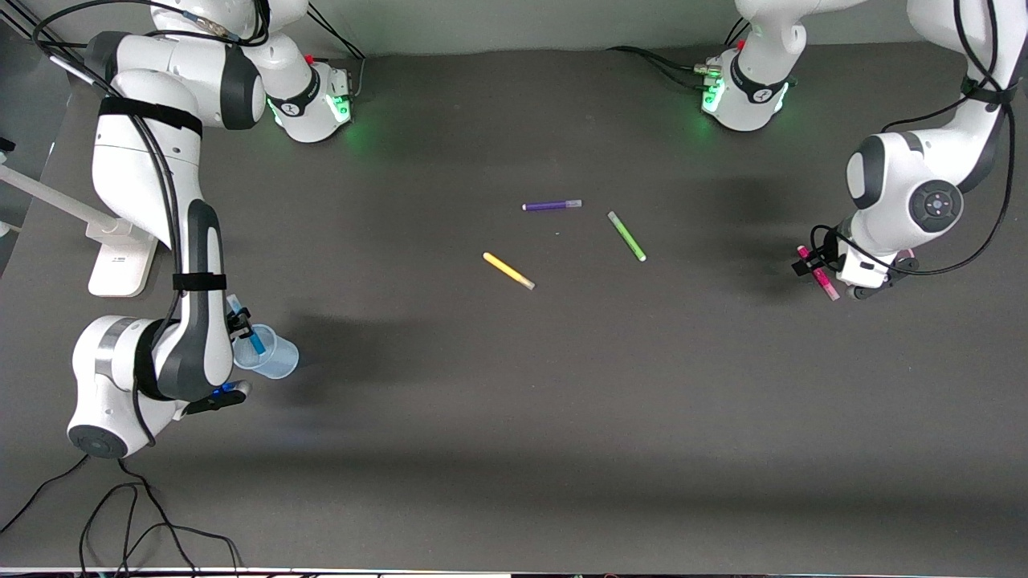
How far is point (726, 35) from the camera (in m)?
1.304
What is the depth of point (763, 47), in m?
1.022
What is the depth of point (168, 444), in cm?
103.1
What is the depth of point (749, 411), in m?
1.006
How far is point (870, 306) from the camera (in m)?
1.064
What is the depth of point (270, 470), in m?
1.003
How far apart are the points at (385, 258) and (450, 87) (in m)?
0.473
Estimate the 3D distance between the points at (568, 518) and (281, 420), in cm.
58.5
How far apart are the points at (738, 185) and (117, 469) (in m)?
1.411
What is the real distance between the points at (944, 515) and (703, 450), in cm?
41.8
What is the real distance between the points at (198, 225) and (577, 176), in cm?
79.1
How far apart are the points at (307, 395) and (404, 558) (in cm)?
36.4
